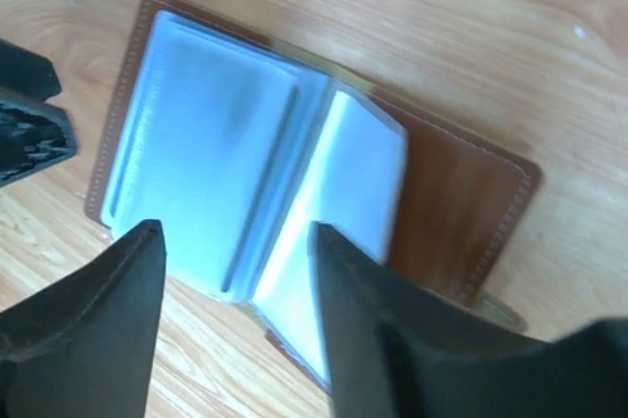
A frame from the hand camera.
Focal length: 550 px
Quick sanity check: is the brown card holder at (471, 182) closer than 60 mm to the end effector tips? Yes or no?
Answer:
No
